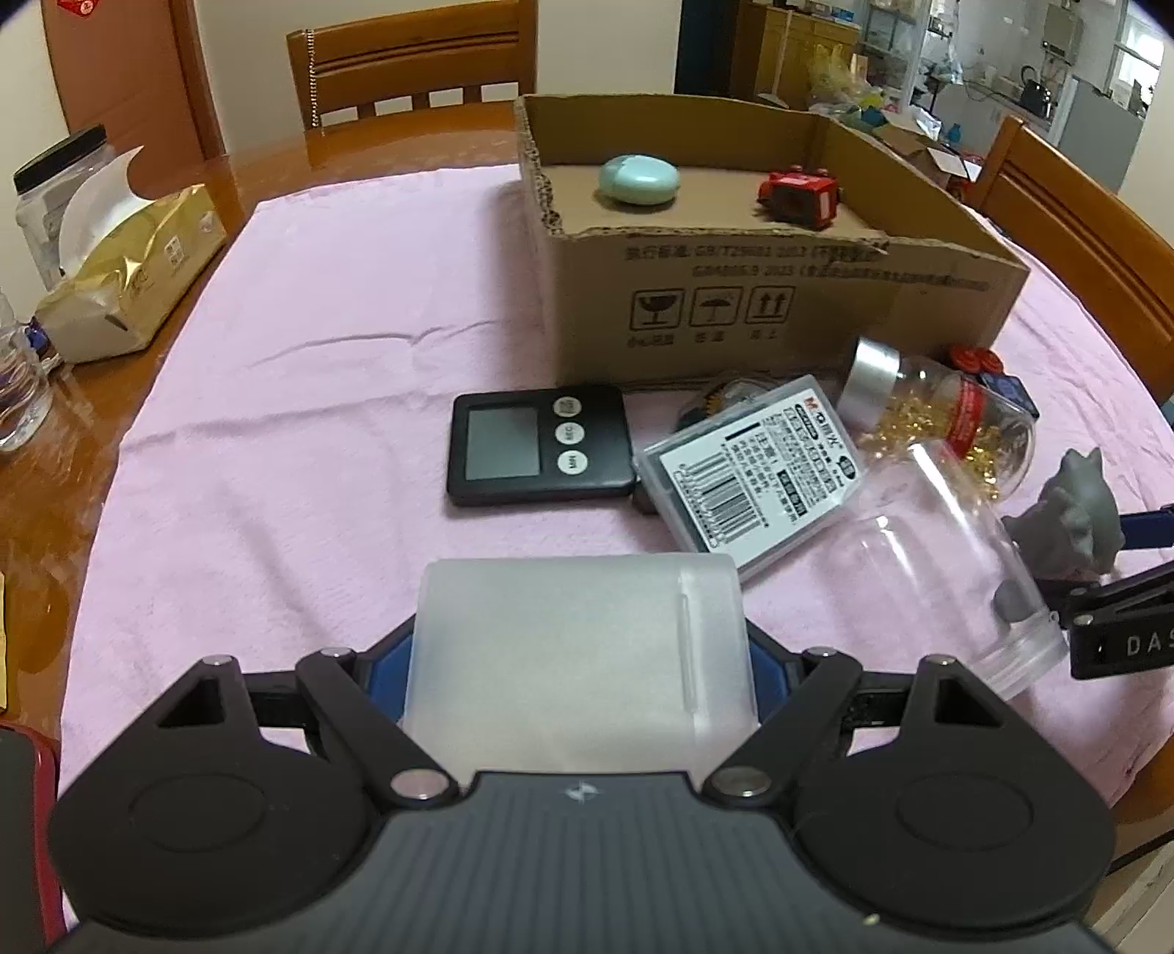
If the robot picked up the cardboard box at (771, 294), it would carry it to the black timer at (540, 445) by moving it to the left in the frame.
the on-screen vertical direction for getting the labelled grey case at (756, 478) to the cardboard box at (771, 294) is up
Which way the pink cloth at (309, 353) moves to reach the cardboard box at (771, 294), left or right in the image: right.
